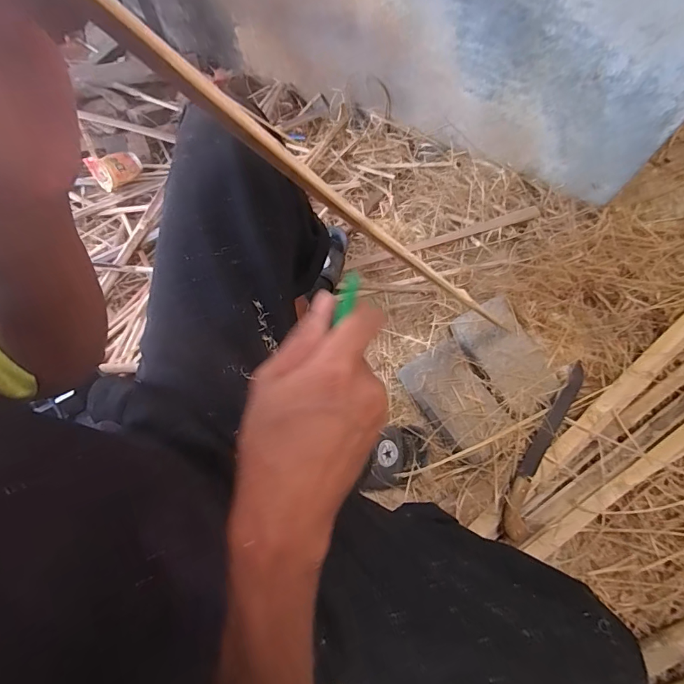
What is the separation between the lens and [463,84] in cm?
77.5

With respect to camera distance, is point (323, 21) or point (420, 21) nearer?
point (420, 21)

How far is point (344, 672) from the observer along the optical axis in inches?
15.73

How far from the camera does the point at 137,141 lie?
3.211 feet

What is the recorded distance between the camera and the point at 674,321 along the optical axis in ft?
2.468

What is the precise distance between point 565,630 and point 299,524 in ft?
1.224

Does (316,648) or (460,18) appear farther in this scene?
(460,18)

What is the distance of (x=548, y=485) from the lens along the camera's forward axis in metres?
0.688

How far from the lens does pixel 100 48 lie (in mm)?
1111

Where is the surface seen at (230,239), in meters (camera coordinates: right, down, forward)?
(-0.108, -0.100, 0.398)

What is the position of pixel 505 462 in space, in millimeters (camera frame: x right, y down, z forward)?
(279, 205, 701)

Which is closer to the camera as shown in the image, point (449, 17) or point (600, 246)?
point (449, 17)

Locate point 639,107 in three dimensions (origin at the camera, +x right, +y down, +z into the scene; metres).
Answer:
(0.476, -0.374, 0.657)

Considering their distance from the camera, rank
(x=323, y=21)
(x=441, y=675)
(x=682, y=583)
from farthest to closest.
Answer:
(x=323, y=21)
(x=682, y=583)
(x=441, y=675)

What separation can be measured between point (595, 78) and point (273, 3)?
64.2 centimetres

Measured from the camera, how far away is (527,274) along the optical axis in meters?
0.832

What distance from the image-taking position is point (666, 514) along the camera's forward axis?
2.275ft

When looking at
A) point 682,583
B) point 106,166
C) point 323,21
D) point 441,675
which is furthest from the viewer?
point 106,166

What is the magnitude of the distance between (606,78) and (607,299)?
381 mm

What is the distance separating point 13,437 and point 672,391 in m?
0.919

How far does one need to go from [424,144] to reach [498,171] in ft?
0.578

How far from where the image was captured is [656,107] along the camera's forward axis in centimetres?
64.4

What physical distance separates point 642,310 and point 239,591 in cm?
86.5
